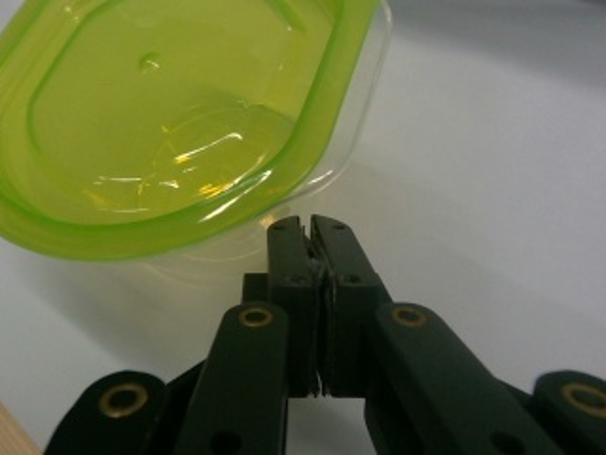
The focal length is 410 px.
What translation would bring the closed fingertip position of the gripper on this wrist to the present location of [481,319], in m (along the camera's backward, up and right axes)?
(-0.013, -0.021, 0.053)

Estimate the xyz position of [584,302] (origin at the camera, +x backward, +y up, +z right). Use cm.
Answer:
(-12.4, -2.1, 8.0)

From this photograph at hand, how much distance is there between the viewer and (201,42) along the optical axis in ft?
0.59

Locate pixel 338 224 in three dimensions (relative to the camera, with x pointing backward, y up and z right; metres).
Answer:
(-0.104, 0.001, 0.009)

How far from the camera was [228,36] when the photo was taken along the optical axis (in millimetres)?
179

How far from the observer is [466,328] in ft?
0.41

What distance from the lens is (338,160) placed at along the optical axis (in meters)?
0.15

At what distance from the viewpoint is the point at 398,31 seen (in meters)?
0.17

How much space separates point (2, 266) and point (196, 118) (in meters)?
0.10

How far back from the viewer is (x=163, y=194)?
0.495 feet

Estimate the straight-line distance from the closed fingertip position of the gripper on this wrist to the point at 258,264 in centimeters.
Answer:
2.2

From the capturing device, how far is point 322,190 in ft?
0.47

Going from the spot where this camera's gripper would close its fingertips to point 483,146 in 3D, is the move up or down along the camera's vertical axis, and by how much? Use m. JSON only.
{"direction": "up", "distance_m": 0.034}

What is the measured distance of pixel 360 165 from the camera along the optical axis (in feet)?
0.49

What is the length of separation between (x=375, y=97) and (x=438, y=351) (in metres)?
0.12

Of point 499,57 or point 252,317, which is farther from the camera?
point 499,57

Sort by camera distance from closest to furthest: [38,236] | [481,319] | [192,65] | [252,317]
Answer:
[252,317]
[481,319]
[38,236]
[192,65]

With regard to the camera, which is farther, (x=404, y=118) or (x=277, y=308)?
(x=404, y=118)

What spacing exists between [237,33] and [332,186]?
0.09 m

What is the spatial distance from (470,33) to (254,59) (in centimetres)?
8.6

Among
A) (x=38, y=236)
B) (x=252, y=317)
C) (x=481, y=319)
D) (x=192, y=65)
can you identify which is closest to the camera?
(x=252, y=317)

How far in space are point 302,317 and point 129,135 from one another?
0.417 feet

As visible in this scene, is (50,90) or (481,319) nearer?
(481,319)

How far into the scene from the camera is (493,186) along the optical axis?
14.1cm

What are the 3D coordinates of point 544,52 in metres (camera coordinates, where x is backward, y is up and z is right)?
(-0.158, 0.065, 0.088)

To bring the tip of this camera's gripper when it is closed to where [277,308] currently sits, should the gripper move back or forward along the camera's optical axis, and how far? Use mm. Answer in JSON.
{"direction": "back", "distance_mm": 40}

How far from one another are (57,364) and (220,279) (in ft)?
0.22
